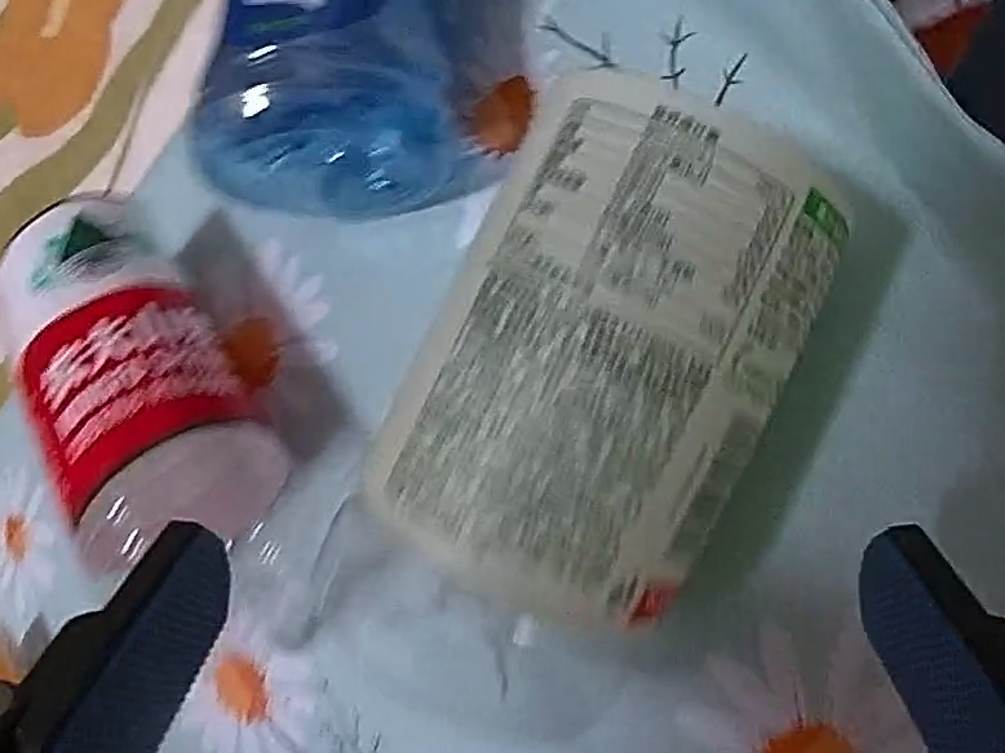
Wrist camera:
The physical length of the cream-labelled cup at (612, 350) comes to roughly 83 millimeters.
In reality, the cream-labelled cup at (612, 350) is 57 millimeters wide.
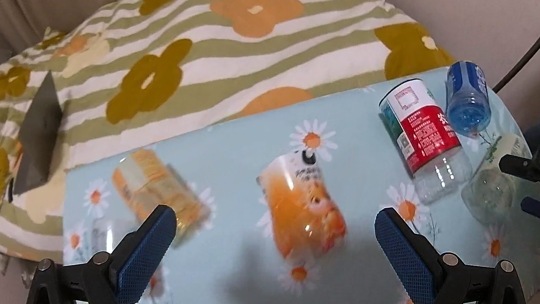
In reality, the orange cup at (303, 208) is 50 millimeters wide.
